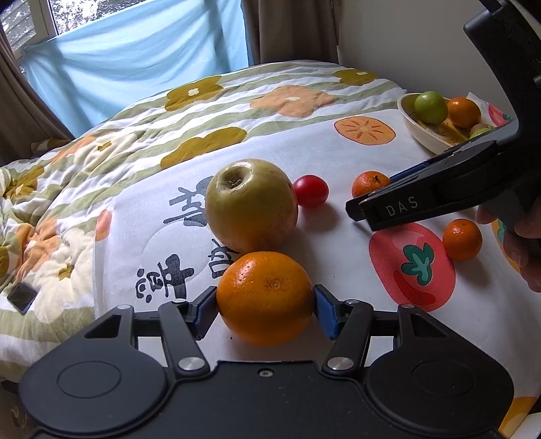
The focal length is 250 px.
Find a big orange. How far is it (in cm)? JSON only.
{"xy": [263, 294], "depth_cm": 12.5}
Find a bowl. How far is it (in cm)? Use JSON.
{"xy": [436, 137], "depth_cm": 22.4}
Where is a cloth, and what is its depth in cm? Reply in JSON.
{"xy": [153, 46], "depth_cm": 101.5}
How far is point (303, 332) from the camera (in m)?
0.158
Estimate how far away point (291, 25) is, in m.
1.074
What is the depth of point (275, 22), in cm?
102.8
